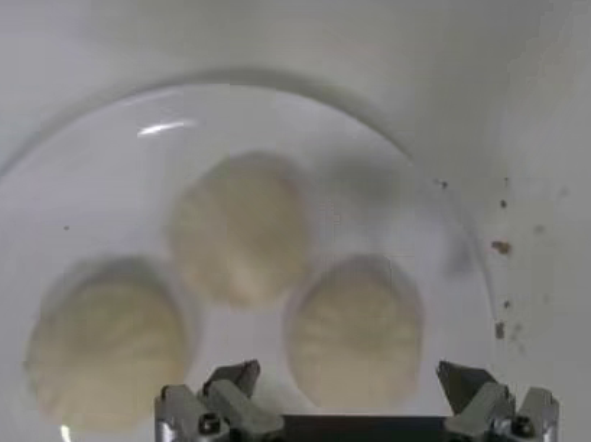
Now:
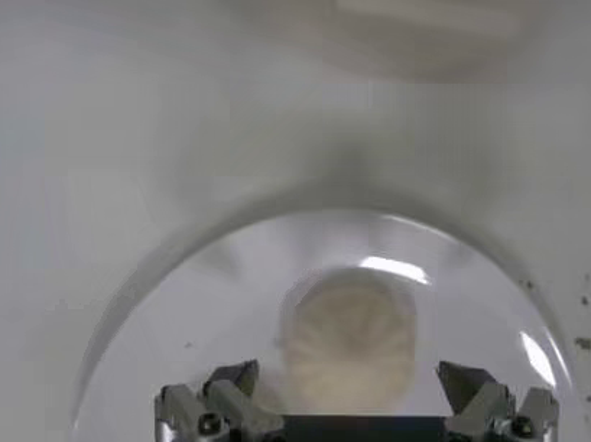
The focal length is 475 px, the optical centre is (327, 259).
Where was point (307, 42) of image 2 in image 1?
out of view
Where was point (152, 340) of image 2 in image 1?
[16, 227]
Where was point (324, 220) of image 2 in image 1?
[211, 102]
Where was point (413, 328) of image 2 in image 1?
[314, 226]
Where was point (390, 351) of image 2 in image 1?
[288, 250]
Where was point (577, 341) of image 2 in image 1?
[494, 245]
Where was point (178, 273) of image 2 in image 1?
[45, 154]
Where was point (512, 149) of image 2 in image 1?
[426, 41]
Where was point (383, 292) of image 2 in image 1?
[280, 185]
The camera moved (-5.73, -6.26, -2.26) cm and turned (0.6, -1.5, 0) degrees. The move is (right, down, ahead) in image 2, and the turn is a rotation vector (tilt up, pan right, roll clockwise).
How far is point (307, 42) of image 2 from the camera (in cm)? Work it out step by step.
In image 1: out of view, so can't triangulate
Depth by eye: about 31.9 cm
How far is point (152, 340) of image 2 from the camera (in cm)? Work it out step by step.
In image 1: (16, 227)
Lens distortion: small
Without the rotation = (16, 227) rotated by (-0.6, 1.5, 0) degrees = (34, 232)
Disparity in x = 34 - 152 = -118 px
Pixels from centre = 34 - 327 = -293 px
Depth = (focal length * move right - pixels from centre * move ahead) / disparity = (475 * (-5.73) - (-293) * (-2.26)) / (-118) = (-2721.75 - 662.18) / (-118) = -3383.93 / (-118) = 28.7 cm
